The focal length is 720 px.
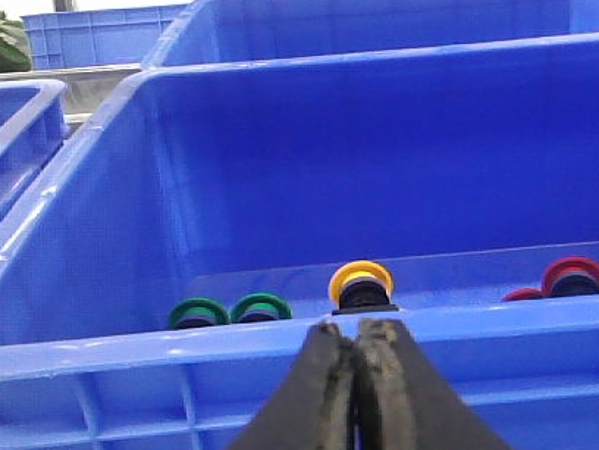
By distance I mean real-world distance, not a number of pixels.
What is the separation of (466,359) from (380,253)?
33.4 centimetres

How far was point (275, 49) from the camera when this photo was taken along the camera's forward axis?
2.630ft

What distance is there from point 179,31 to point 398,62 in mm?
232

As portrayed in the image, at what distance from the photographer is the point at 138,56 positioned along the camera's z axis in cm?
151.0

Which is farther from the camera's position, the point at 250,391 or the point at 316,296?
the point at 316,296

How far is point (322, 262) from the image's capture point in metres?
0.547

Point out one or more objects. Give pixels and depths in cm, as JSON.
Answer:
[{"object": "source crate", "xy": [234, 374], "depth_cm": 21.2}, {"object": "yellow button", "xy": [361, 284], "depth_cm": 41.8}]

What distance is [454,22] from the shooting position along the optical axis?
785 mm

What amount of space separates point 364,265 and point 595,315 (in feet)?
0.753

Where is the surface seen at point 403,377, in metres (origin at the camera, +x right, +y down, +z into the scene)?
(0.014, 0.020, 0.097)

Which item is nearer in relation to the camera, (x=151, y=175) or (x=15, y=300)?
(x=15, y=300)

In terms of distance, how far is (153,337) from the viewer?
214 mm

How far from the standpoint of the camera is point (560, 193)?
52.0 cm

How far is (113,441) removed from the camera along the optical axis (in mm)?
224

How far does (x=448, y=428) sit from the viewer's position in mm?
81

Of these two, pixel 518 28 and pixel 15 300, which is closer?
pixel 15 300

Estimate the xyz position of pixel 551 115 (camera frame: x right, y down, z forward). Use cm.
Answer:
(17.7, -7.7, 49.3)

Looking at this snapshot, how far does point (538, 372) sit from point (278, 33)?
2.099 feet
